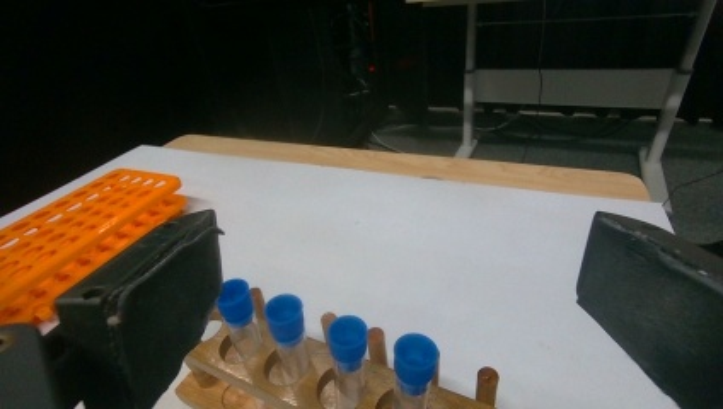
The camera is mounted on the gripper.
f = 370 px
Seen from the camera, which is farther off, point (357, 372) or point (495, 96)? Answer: point (495, 96)
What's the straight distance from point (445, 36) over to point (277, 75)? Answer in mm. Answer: approximately 985 mm
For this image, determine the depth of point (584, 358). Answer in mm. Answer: approximately 252 mm
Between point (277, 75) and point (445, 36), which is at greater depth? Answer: point (445, 36)
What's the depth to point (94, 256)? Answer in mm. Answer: approximately 382 mm
